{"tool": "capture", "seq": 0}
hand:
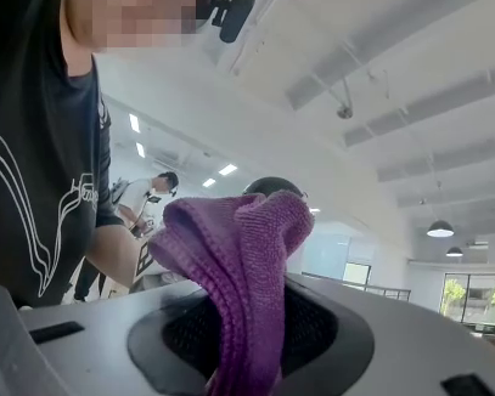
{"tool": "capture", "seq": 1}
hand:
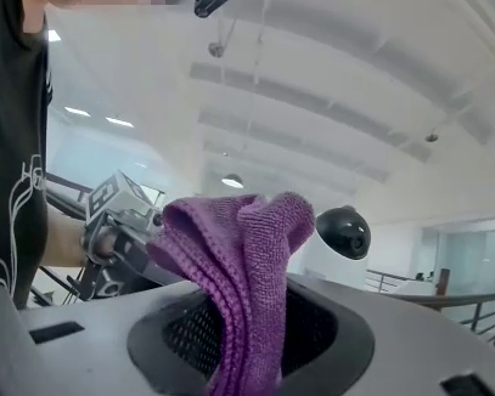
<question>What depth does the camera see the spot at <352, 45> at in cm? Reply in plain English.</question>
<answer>183 cm, roughly.</answer>
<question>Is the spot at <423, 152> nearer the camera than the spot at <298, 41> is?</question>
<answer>No.</answer>
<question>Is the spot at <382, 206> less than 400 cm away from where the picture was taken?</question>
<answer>No.</answer>
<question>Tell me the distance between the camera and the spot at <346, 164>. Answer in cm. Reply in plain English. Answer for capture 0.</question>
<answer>The depth is 395 cm.</answer>
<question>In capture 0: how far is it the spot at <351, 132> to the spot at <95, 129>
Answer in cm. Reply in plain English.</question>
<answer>440 cm or so.</answer>
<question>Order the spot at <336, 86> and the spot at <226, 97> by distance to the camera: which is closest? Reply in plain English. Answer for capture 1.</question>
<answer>I'd say the spot at <336, 86>.</answer>
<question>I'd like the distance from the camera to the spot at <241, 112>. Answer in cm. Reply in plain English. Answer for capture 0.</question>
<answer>286 cm.</answer>
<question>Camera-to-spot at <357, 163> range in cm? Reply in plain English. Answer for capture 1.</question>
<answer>Approximately 448 cm.</answer>
